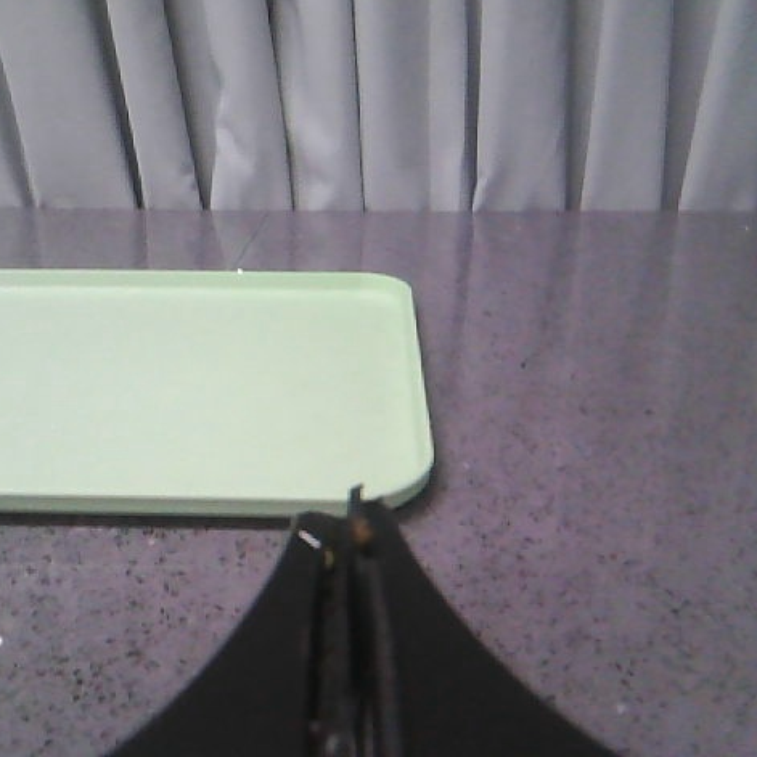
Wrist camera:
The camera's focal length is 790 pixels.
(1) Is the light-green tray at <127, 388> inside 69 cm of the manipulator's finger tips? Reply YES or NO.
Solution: YES
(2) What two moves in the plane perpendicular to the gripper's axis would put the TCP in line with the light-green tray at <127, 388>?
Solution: 10.4 cm left, 8.3 cm down
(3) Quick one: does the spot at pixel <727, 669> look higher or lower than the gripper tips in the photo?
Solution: lower
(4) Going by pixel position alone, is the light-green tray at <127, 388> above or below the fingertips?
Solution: above
